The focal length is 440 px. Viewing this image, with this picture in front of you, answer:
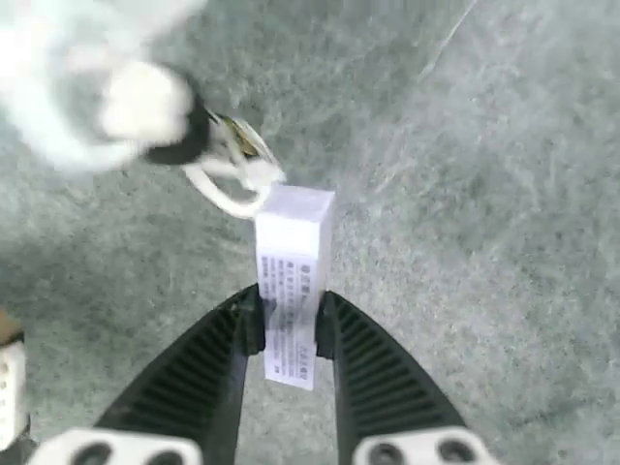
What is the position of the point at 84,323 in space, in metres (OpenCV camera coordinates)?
(-0.136, 0.052, 0.255)

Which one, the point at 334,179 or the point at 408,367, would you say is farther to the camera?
the point at 334,179

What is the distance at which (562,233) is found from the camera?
0.801 ft

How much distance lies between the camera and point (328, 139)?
232 mm

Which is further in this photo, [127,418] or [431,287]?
[431,287]

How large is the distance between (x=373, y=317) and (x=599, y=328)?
13.3 centimetres

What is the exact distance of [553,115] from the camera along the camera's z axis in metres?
0.23

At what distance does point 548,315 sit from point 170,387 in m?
0.23

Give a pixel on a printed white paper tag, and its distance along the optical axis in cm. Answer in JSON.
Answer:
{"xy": [293, 263], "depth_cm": 11.8}

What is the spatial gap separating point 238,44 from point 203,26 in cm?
1.9

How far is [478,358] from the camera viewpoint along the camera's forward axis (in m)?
0.26

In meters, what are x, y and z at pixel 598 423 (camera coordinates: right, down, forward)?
(0.172, 0.117, 0.268)

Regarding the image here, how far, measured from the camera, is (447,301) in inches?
9.89

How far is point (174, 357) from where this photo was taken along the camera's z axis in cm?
9.6

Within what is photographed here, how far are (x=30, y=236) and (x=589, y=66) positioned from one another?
1.029 ft

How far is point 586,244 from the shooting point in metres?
0.25

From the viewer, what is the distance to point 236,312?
117mm
